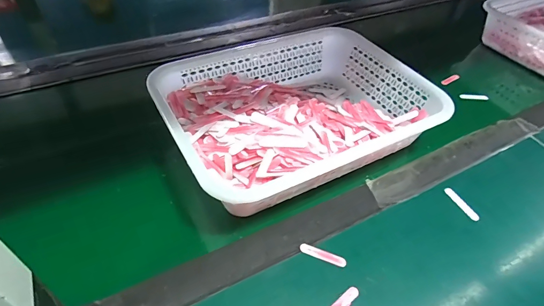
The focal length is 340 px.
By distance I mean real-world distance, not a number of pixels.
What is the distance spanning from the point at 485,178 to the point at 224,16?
0.91m

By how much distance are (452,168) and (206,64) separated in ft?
1.27

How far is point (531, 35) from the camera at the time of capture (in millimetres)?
664

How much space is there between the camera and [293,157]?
0.39 metres

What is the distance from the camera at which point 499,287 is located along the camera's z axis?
360mm

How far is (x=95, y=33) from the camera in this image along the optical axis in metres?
1.03

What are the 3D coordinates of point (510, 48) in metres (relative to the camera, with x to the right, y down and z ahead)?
(0.499, -0.218, 0.701)

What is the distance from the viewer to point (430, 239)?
397 mm

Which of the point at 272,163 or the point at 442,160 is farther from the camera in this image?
the point at 442,160

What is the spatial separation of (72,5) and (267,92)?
810 mm

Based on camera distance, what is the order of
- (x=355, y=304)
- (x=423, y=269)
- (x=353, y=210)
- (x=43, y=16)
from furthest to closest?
(x=43, y=16)
(x=353, y=210)
(x=423, y=269)
(x=355, y=304)

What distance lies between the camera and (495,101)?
749mm

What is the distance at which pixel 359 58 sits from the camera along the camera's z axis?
57.5cm

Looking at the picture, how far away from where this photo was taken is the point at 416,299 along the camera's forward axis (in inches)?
13.49

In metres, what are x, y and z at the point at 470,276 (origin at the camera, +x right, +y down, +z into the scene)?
(0.217, 0.135, 0.366)

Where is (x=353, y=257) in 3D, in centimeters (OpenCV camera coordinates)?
(8.9, 11.5, 36.9)

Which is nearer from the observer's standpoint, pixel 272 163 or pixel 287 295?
pixel 287 295

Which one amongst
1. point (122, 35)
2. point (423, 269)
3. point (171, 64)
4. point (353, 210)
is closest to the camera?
point (423, 269)

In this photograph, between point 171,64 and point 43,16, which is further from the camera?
point 43,16

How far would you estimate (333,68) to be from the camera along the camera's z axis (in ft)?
1.98

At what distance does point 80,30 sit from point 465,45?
57.70 inches

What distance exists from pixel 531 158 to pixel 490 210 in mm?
149

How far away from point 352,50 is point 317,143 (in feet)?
0.82
